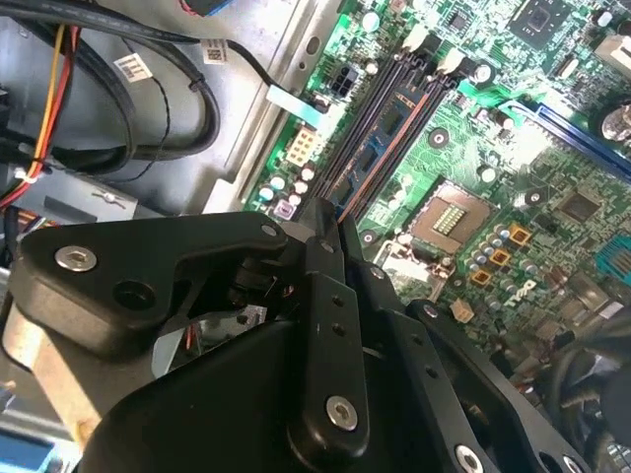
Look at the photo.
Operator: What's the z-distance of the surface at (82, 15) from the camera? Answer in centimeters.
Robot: 16.9 centimeters
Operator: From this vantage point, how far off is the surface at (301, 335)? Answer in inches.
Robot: 3.2 inches
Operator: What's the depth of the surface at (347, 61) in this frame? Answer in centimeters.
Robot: 20.1 centimeters
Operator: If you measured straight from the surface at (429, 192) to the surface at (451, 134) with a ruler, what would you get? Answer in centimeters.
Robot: 3.6 centimeters
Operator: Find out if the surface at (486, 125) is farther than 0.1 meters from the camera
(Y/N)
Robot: Y
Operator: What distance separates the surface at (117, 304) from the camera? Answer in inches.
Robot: 2.6 inches
